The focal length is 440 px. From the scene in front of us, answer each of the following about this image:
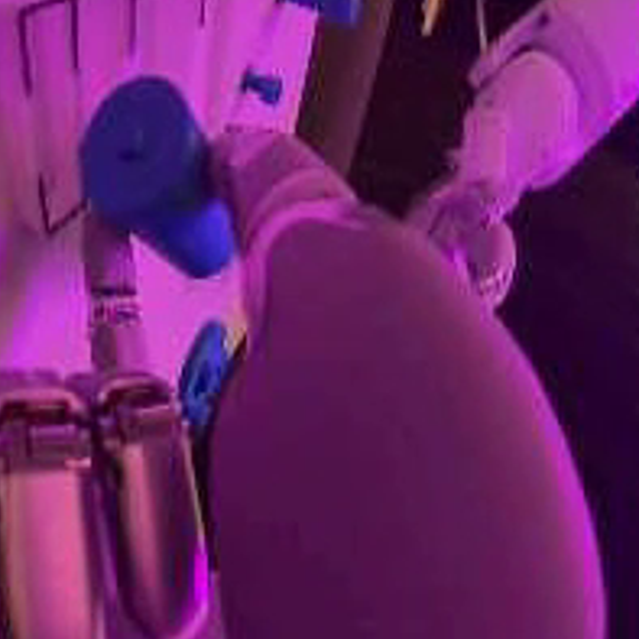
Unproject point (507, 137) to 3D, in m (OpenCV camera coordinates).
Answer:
(0.177, -0.130, 0.380)

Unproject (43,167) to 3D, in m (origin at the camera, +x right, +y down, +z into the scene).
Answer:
(-0.073, -0.034, 0.099)

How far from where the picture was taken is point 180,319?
26.8 cm

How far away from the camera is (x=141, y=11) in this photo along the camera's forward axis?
10.6 centimetres

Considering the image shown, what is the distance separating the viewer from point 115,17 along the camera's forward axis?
0.099m

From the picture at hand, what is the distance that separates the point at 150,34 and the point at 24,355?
0.328ft

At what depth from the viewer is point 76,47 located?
0.092 meters

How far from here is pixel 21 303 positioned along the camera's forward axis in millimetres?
122

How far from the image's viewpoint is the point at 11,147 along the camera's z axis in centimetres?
9.6

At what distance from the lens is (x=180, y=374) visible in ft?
1.013

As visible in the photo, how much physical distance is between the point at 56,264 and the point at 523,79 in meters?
0.410

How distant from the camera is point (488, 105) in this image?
15.35 inches

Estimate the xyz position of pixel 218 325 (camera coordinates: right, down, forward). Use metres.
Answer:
(-0.078, 0.004, 0.333)

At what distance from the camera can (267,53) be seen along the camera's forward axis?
0.755ft
